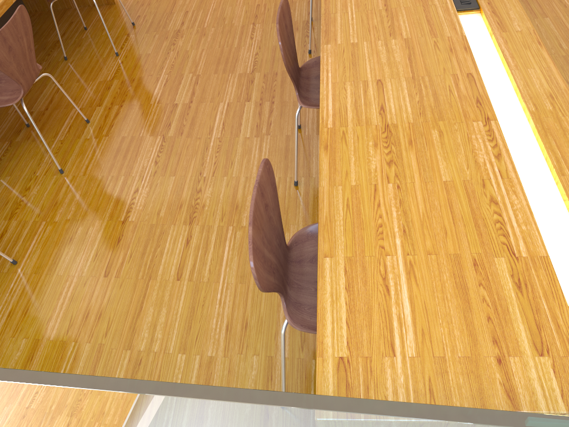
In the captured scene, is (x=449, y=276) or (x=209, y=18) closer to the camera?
(x=449, y=276)

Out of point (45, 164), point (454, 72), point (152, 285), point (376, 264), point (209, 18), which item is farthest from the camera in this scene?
point (209, 18)

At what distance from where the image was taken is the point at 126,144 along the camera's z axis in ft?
8.45

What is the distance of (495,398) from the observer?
3.01 ft

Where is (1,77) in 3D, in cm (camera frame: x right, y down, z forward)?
(-140, -68, 245)

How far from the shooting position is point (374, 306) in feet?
3.52

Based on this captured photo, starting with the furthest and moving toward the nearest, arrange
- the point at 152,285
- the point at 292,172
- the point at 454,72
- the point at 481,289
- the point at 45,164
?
the point at 45,164, the point at 292,172, the point at 152,285, the point at 454,72, the point at 481,289

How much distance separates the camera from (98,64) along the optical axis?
3190mm

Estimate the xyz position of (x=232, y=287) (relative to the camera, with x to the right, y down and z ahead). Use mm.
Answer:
(-199, 284, 1888)

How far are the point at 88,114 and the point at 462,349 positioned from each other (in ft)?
8.16

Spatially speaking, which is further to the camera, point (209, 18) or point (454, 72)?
point (209, 18)

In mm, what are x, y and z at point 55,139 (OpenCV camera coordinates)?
(-1244, -400, 2680)

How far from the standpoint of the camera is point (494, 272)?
1096 mm

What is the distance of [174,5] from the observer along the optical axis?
3643 mm

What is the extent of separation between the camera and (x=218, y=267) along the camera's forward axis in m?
1.96

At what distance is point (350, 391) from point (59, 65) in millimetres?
3088

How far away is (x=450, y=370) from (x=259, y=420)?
0.39m

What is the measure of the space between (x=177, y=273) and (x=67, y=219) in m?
0.67

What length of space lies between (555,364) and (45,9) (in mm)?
4208

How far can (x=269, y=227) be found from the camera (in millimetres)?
1313

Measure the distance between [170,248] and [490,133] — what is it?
4.28 feet

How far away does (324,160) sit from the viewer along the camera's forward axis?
1.41 metres

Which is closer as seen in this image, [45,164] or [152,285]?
[152,285]
